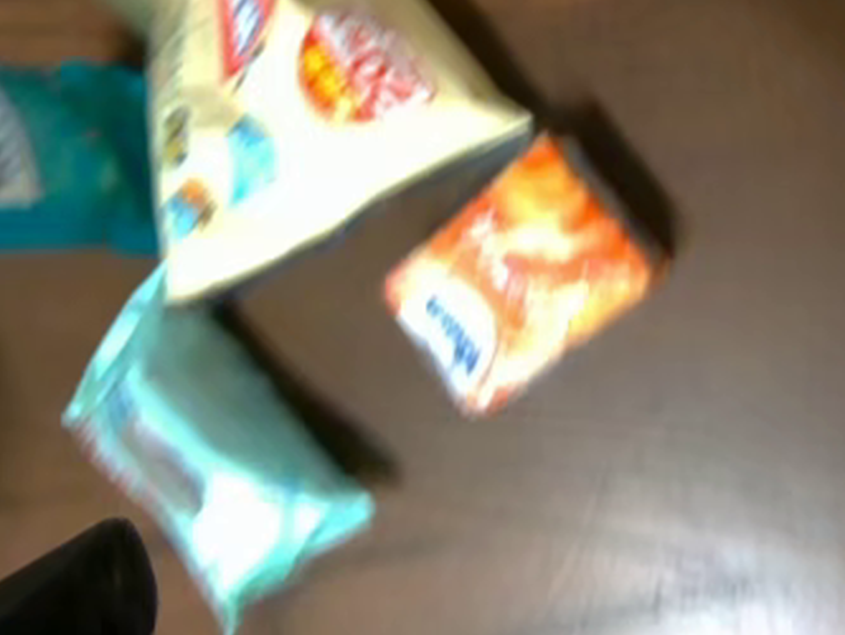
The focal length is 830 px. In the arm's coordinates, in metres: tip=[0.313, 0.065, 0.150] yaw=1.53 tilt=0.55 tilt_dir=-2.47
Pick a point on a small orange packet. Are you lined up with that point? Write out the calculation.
Small orange packet: at (539, 265)
Where the gripper would land: (745, 372)
Gap right in the image ~ -0.053 m
Gap up in the image ~ 0.032 m
Image right, in the arm's axes = (cos(yaw), sin(yaw)) = (cos(1.53), sin(1.53)) = (0.041, 0.999)
Image up, in the arm's axes = (-sin(yaw), cos(yaw)) = (-0.999, 0.041)
Move = gap right * image right + gap up * image up = -0.053 * (0.041, 0.999) + 0.032 * (-0.999, 0.041) = (-0.034, -0.052) m
Target = tip + move = (0.313, 0.065) + (-0.034, -0.052) = (0.279, 0.013) m
Length of the move = sqrt((-0.034)**2 + (-0.052)**2) = 0.062 m
Lined up (within 0.02 m)? 0.062 >= 0.02, so no
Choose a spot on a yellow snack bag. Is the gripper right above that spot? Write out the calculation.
Yellow snack bag: at (326, 95)
Where the gripper would land: (745, 372)
Gap right in the image ~ -0.112 m
Gap up in the image ~ 0.080 m
Image right, in the arm's axes = (cos(yaw), sin(yaw)) = (cos(1.53), sin(1.53)) = (0.041, 0.999)
Image up, in the arm's axes = (-sin(yaw), cos(yaw)) = (-0.999, 0.041)
Move = gap right * image right + gap up * image up = -0.112 * (0.041, 0.999) + 0.080 * (-0.999, 0.041) = (-0.085, -0.109) m
Target = tip + move = (0.313, 0.065) + (-0.085, -0.109) = (0.228, -0.044) m
Length of the move = sqrt((-0.085)**2 + (-0.109)**2) = 0.138 m
Lined up (within 0.02 m)? 0.138 >= 0.02, so no
